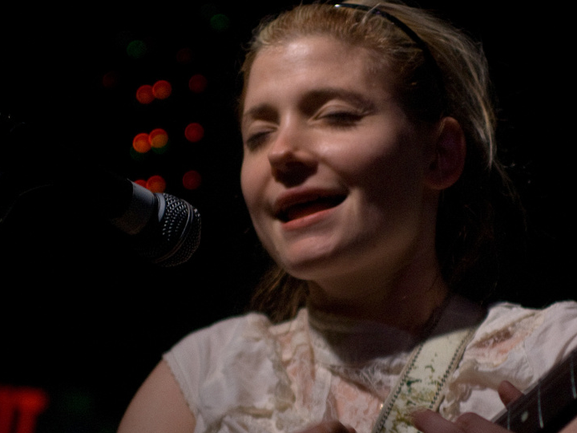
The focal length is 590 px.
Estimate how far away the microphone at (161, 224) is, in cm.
95.5
